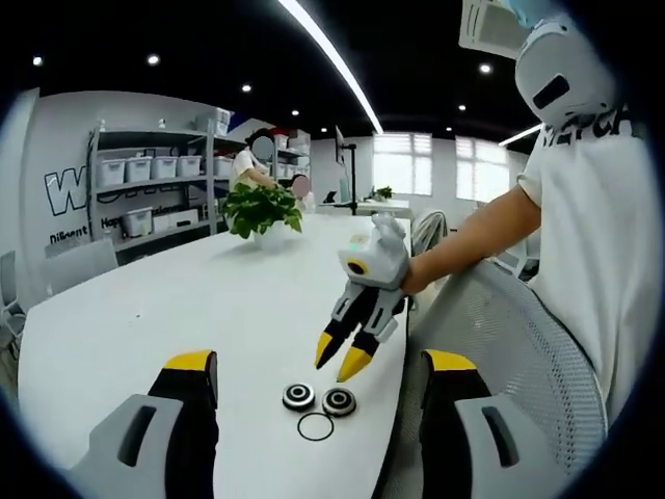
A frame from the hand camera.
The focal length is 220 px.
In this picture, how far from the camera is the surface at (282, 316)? 0.456 meters
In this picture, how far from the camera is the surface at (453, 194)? 5.083 meters
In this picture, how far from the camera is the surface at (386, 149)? 5.453 meters
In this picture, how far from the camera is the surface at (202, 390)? 0.063 meters
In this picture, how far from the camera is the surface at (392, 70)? 2.462 meters
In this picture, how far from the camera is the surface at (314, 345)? 0.368 meters
